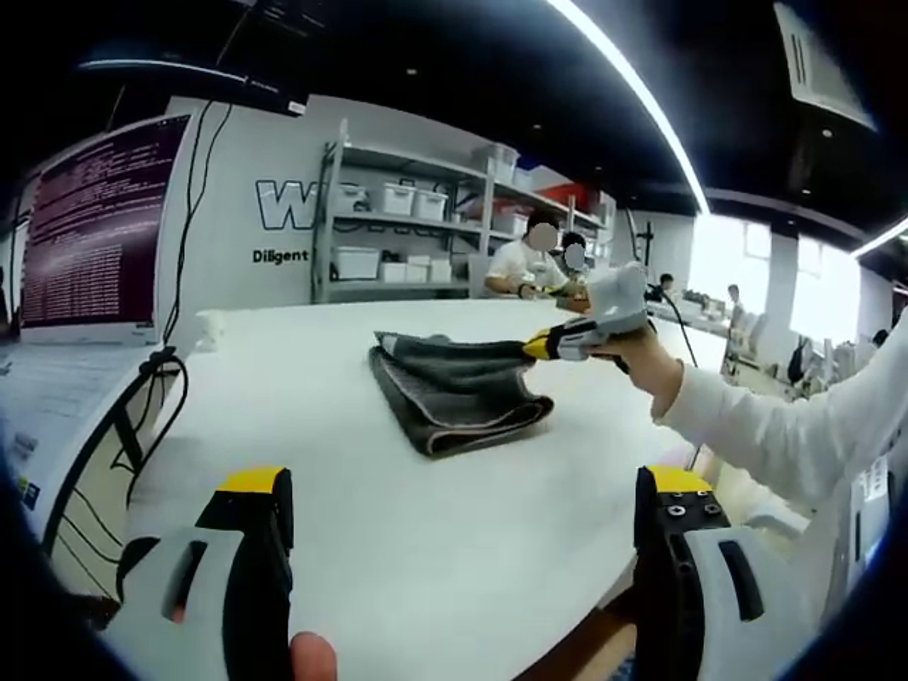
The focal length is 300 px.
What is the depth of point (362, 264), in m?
2.44
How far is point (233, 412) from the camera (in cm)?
32.0
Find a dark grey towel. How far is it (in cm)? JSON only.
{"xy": [458, 396], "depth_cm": 42.7}
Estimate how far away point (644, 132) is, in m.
2.56
